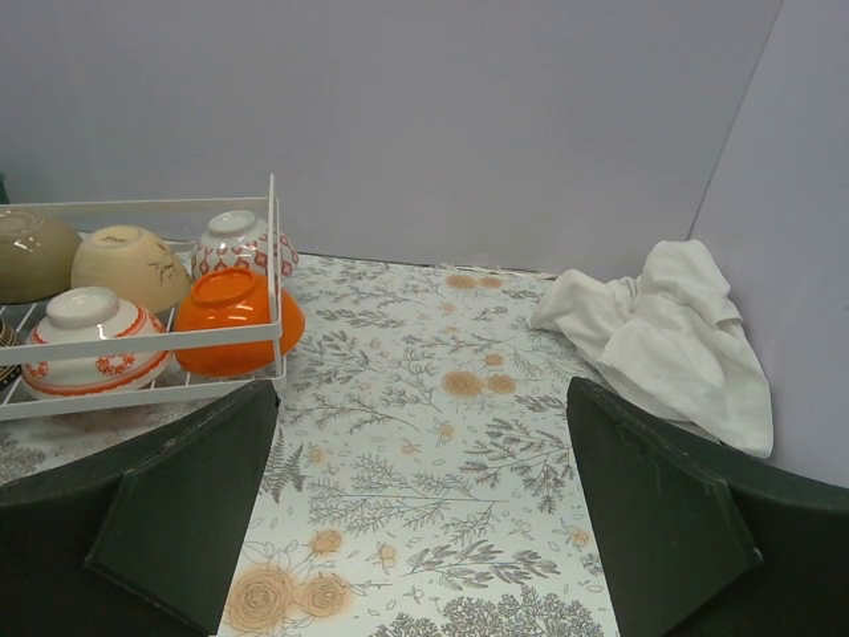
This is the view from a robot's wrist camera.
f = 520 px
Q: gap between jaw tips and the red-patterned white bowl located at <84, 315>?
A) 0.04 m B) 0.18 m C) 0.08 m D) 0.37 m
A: D)
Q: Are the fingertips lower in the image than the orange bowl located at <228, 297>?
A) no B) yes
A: B)
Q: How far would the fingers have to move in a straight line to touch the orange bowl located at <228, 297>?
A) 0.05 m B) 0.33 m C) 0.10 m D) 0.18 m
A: B)
